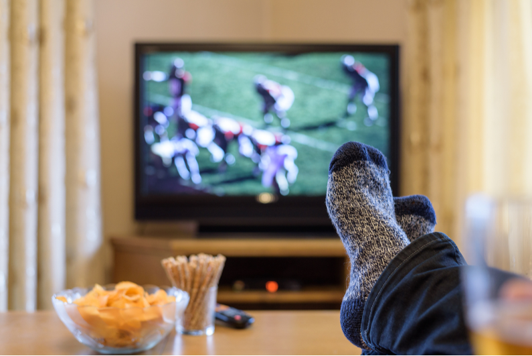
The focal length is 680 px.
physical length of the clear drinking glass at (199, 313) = 79mm
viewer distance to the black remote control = 992mm
